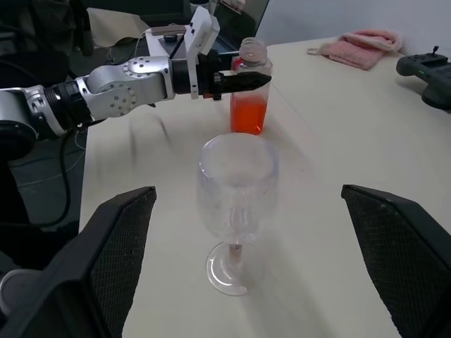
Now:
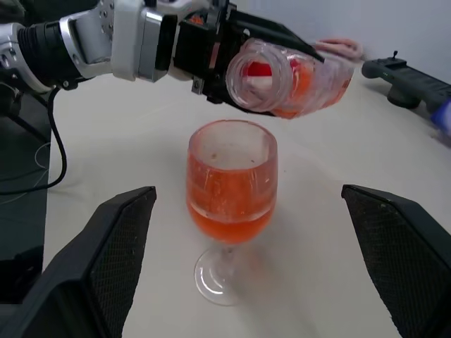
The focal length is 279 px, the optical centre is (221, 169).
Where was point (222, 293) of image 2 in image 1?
[230, 284]
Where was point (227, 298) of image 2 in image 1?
[235, 289]
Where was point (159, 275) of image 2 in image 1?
[175, 262]
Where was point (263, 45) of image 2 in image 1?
moved
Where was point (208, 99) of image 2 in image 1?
moved
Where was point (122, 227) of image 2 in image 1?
on the gripper
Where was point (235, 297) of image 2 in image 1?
[241, 288]
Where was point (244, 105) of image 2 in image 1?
moved
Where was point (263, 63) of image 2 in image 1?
moved
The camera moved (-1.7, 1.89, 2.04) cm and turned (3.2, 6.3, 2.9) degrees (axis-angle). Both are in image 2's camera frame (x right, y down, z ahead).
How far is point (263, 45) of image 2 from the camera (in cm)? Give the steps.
Same point in image 1: it moved, so can't triangulate
Estimated depth ~ 17.4 cm
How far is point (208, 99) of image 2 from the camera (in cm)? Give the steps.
Same point in image 1: it moved, so can't triangulate
Estimated depth ~ 23.2 cm
